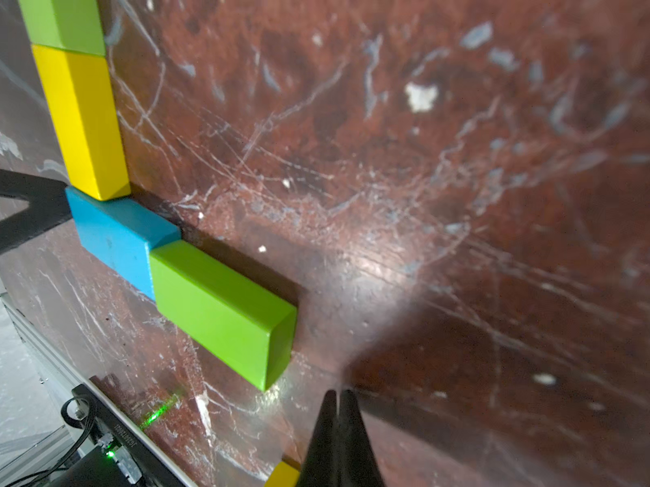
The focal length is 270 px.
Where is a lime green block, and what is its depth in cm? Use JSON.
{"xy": [239, 320], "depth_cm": 9.0}
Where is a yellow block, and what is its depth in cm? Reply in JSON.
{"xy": [74, 73], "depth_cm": 9.4}
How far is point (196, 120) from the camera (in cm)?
9.0
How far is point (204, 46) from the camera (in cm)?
7.8
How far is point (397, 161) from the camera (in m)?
0.06
